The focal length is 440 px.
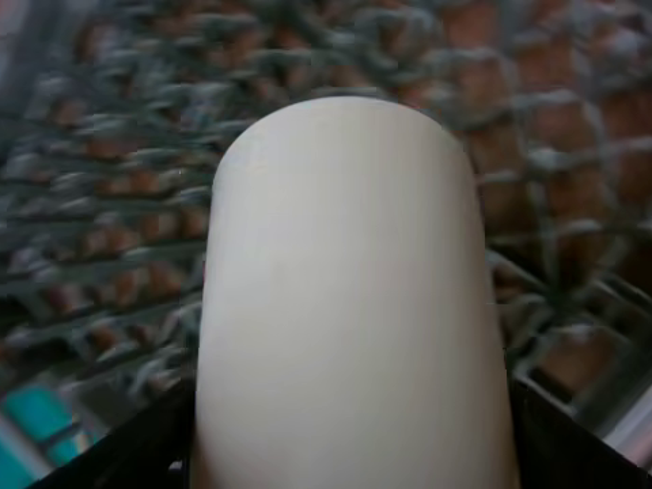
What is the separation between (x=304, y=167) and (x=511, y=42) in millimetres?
231

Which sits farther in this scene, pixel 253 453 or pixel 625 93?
pixel 625 93

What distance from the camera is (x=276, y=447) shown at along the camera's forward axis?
6.9 centimetres

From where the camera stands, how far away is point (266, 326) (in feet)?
0.253

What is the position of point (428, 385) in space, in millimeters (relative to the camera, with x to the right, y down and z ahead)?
(17, 23, 71)

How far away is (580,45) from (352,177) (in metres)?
0.236

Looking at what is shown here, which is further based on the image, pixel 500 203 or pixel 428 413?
pixel 500 203

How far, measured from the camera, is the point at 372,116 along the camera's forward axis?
91 millimetres

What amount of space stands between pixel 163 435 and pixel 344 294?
3.8cm

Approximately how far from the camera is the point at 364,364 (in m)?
0.071

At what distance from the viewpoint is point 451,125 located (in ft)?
0.894

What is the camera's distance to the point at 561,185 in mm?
254

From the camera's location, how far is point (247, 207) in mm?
89

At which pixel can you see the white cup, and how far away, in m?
[348,299], 0.075 m

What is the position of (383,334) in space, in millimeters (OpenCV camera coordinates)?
(10, 15, 73)

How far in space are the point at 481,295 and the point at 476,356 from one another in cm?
1.4

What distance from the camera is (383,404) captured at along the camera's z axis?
0.225 ft

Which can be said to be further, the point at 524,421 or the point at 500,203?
the point at 500,203
